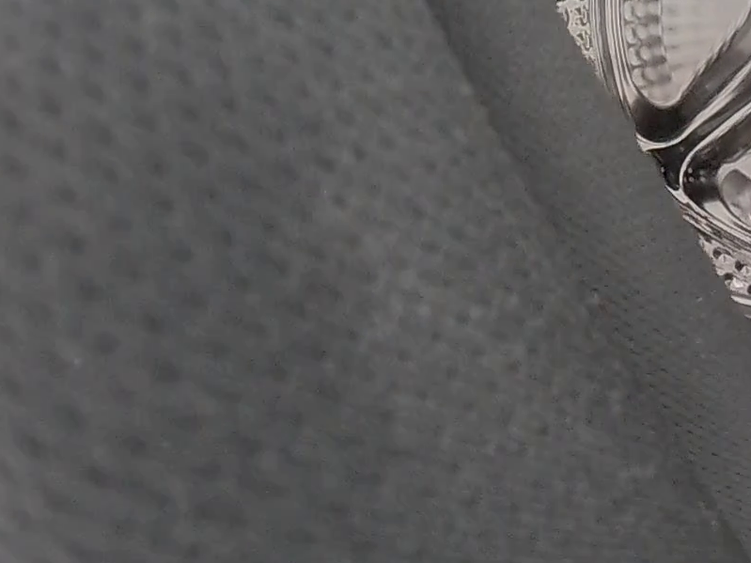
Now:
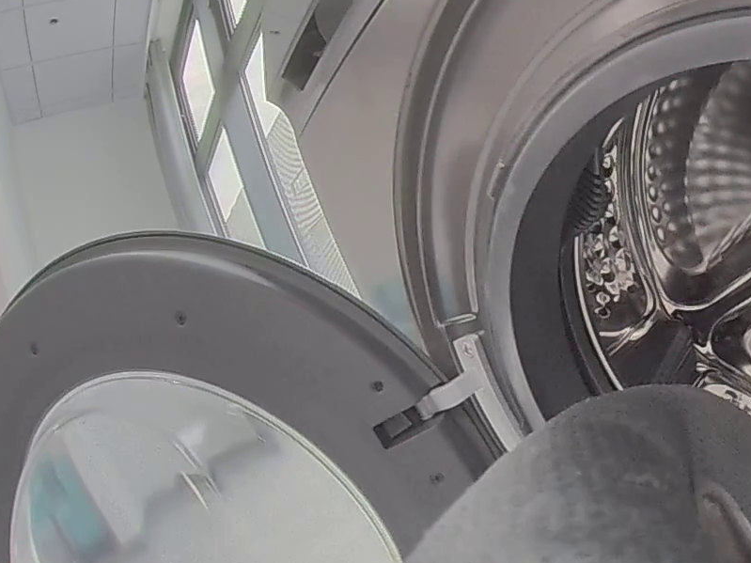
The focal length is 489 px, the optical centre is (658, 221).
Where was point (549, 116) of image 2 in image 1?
out of view
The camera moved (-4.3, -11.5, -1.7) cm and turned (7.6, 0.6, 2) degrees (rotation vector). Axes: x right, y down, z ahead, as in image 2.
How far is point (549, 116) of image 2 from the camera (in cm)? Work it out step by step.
Match in image 1: out of view, so can't triangulate
Depth ≈ 19.6 cm
